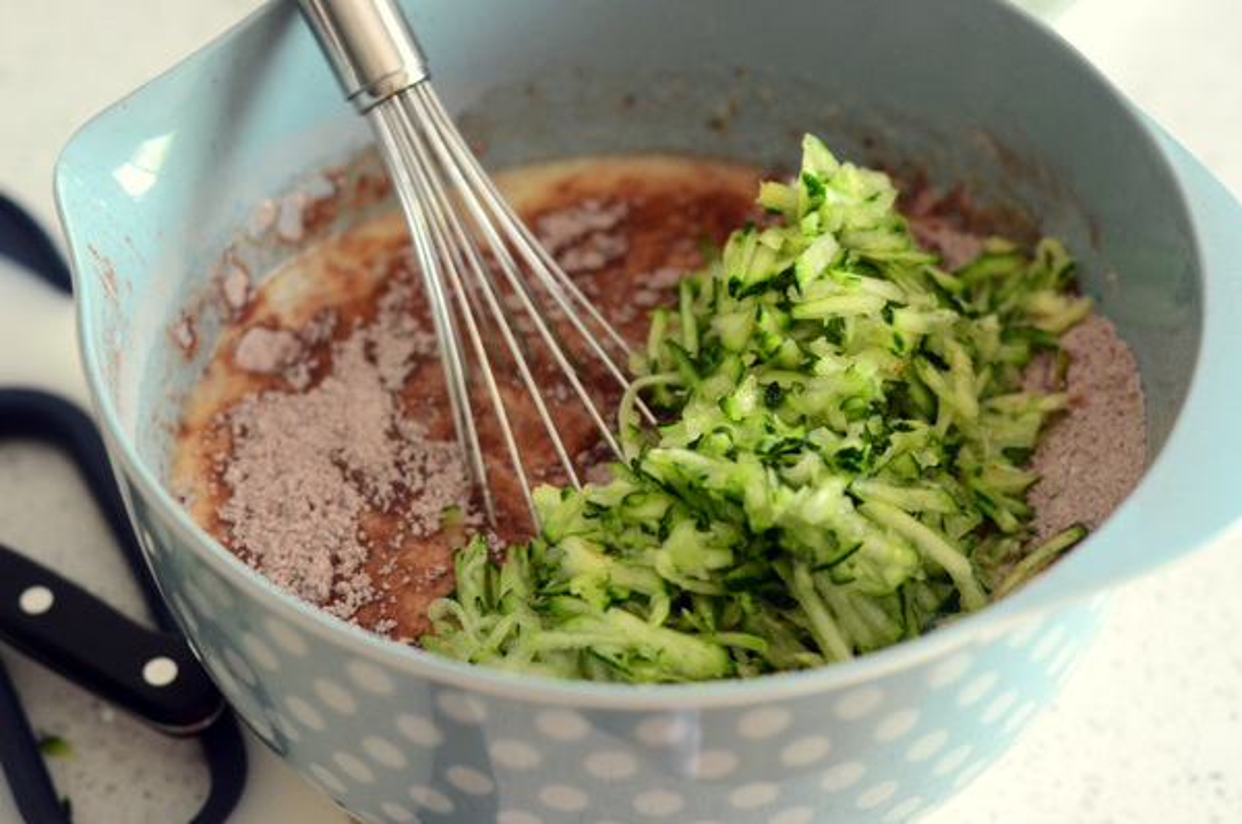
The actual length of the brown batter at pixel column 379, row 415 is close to 203 mm.
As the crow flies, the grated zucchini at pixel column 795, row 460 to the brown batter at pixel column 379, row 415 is 111 mm.
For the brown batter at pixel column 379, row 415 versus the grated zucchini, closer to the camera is the grated zucchini.
